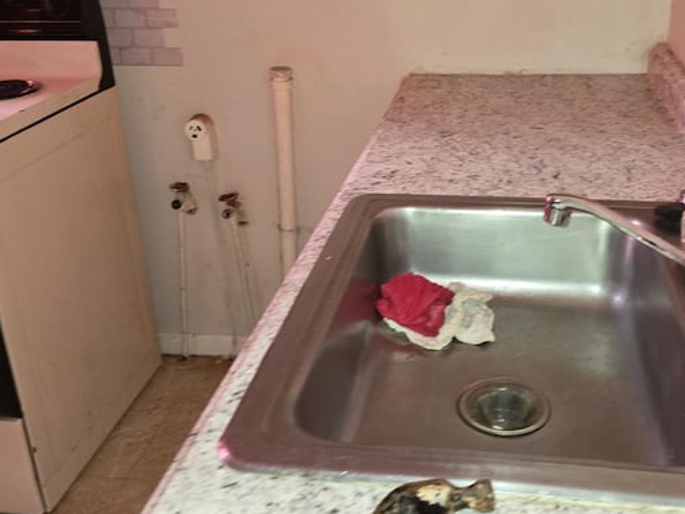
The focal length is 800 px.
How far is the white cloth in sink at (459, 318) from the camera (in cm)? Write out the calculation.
Opposite edges: (384, 323), (492, 309)
Physical span ≈ 15.8 cm
Apparent span = sqrt((492 - 384)^2 + (323 - 309)^2) = 109 px
Depth = focal length * physical span / apparent span = 800 * 15.8 / 109 = 116.0 cm
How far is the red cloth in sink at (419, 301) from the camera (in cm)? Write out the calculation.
Opposite edges: (379, 290), (445, 314)
Physical span ≈ 10.3 cm
Apparent span = sqrt((445 - 379)^2 + (314 - 290)^2) = 70 px
Depth = focal length * physical span / apparent span = 800 * 10.3 / 70 = 117.7 cm
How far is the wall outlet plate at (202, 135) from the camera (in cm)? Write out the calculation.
Opposite edges: (196, 113), (205, 162)
Physical span ≈ 14.9 cm
Apparent span = sqrt((205 - 196)^2 + (162 - 113)^2) = 50 px
Depth = focal length * physical span / apparent span = 800 * 14.9 / 50 = 238.4 cm
